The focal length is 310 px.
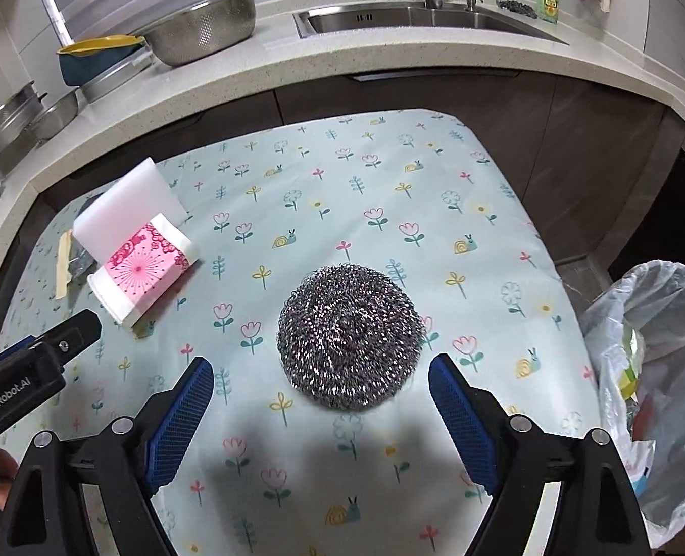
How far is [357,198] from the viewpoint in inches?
10.11

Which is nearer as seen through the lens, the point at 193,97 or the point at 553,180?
the point at 193,97

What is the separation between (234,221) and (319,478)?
216 millimetres

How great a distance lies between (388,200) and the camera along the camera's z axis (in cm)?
25.1

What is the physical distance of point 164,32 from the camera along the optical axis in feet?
1.244

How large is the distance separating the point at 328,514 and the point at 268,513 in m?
0.034

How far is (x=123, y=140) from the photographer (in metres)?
0.366

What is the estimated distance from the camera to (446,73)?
0.381 meters

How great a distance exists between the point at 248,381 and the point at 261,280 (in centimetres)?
7.5

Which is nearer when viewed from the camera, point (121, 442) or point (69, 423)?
point (121, 442)

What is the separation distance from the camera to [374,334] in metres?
0.150

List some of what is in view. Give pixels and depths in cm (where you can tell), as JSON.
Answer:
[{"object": "flowered tablecloth", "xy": [421, 183], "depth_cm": 25.9}, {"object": "clear plastic bag", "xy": [673, 342]}, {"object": "steel wool scourer", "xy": [349, 335], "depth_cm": 14.8}]

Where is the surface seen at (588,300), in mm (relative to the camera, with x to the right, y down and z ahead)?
(922, 82, 900)

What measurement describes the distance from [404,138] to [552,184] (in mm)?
556

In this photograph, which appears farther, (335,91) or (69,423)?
(335,91)

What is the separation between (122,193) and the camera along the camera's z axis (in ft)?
0.718

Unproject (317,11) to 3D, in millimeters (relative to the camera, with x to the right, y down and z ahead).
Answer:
(-51, -731, 626)

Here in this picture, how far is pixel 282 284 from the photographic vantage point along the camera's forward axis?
219mm
